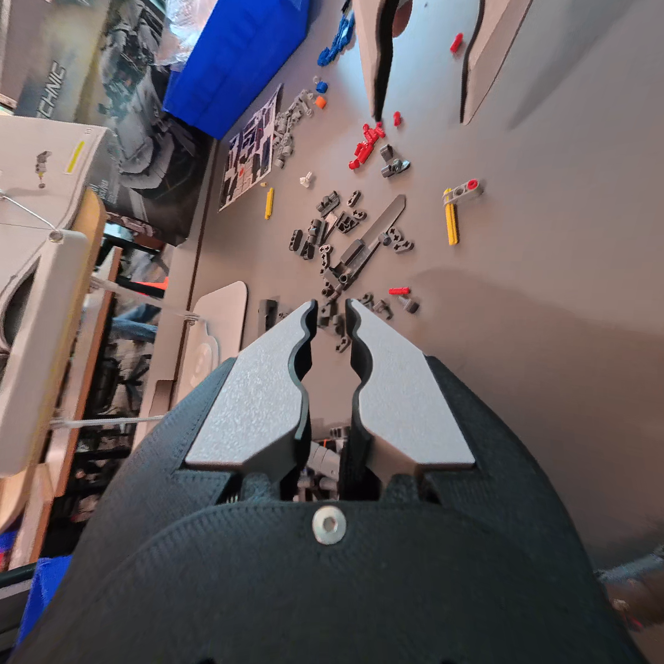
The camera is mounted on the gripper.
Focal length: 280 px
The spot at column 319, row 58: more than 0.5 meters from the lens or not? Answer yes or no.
No.
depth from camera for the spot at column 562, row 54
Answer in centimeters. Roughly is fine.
16 centimeters.
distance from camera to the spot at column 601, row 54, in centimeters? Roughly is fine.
15 centimeters.
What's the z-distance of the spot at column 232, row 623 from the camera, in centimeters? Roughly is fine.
4 centimeters.
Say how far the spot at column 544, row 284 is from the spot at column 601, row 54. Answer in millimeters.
124 millimeters.
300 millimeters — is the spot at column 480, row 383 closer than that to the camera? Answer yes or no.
Yes.
